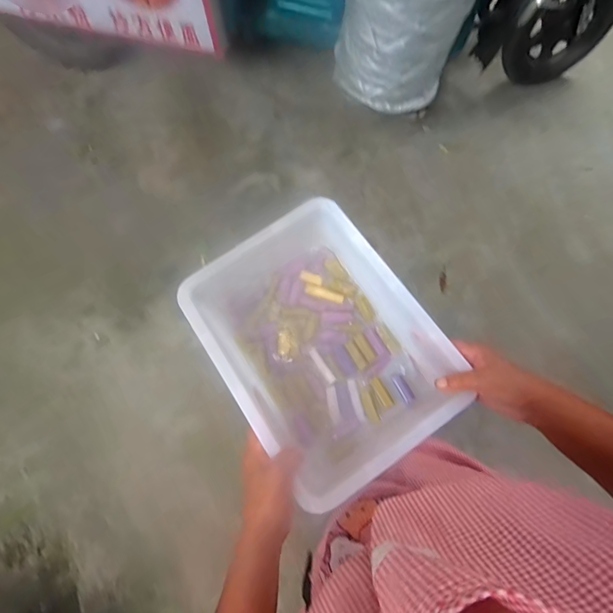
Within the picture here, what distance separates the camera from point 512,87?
169.8 centimetres

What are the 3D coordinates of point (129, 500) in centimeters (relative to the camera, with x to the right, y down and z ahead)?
(-56.2, 61.4, 116.6)

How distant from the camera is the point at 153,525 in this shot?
3.746ft

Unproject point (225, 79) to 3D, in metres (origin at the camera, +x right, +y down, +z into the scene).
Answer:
(-0.337, -0.946, 1.535)

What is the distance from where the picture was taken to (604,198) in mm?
1559

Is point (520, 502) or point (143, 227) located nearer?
point (520, 502)

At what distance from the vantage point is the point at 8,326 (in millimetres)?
1371

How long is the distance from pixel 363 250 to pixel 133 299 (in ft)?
3.80

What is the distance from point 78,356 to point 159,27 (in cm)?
114.6

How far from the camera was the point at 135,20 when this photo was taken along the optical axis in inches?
48.30

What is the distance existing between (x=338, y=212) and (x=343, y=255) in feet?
0.20

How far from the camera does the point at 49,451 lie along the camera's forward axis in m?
1.19

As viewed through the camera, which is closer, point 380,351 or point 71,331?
point 380,351

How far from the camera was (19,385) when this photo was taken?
1.25 metres

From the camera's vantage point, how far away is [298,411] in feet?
1.59

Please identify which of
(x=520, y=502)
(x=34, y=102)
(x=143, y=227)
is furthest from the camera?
(x=34, y=102)

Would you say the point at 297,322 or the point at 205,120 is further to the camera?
the point at 205,120

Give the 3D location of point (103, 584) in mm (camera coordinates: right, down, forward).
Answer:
(-598, 819, 1083)

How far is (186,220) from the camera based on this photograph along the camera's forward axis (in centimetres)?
153.0

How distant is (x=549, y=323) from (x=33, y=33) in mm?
2306

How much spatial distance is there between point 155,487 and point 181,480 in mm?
83

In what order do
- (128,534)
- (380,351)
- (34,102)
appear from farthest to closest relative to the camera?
(34,102) > (128,534) > (380,351)

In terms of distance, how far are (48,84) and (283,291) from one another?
6.443ft
